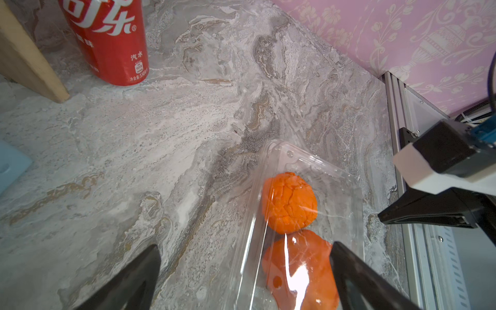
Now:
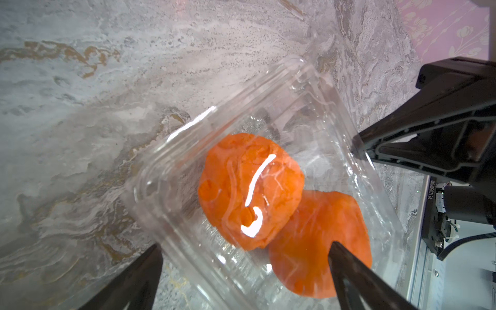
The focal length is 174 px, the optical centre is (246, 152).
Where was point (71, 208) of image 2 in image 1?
[91, 288]
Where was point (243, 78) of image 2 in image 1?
[193, 149]
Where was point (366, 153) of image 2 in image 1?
moved
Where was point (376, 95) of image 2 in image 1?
[316, 108]
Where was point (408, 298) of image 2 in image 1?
[415, 273]
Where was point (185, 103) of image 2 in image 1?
[154, 185]
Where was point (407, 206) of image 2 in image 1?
[383, 186]
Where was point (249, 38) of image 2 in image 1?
[192, 119]
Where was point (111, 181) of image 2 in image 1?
[114, 260]
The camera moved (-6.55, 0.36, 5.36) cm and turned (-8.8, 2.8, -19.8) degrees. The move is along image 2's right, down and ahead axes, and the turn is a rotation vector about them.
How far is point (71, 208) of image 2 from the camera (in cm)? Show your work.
In image 1: (91, 288)
Lens distortion: small, but non-square pixels can throw off triangulation
Depth by eye ~ 10.0 cm
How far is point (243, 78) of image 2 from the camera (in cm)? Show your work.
In image 1: (193, 149)
Lens distortion: small, but non-square pixels can throw off triangulation
Depth by eye ~ 16.7 cm
